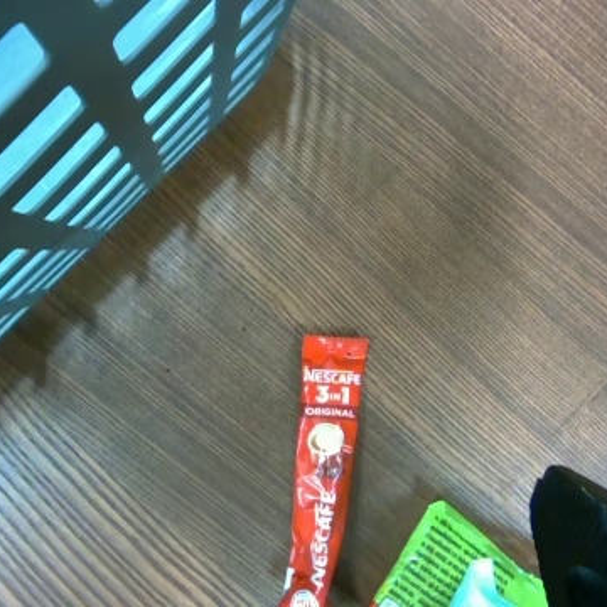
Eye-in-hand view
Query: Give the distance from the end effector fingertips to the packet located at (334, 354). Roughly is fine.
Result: 19 cm
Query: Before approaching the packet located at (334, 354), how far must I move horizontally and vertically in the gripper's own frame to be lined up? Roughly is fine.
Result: 4 cm right; 8 cm down
